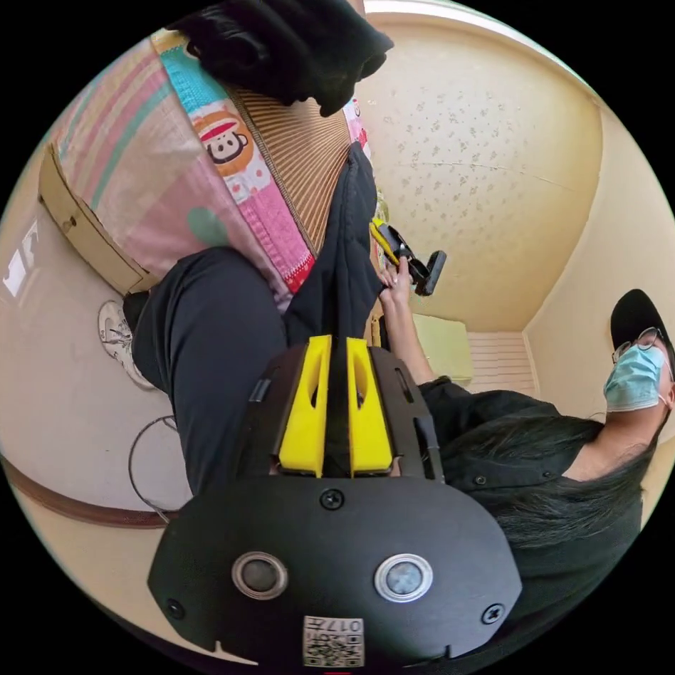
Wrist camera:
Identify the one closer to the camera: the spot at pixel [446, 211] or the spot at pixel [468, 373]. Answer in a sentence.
Of the spot at pixel [446, 211] and the spot at pixel [468, 373], the shallower in depth is the spot at pixel [446, 211].

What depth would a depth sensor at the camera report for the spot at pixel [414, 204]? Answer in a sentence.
In camera coordinates, the spot at pixel [414, 204] has a depth of 141 cm.

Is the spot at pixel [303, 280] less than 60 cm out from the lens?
Yes

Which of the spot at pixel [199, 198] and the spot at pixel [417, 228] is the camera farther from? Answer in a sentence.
Between the spot at pixel [199, 198] and the spot at pixel [417, 228], the object deeper in the scene is the spot at pixel [417, 228].

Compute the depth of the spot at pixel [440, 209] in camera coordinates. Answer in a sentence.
The spot at pixel [440, 209] is at a depth of 139 cm.

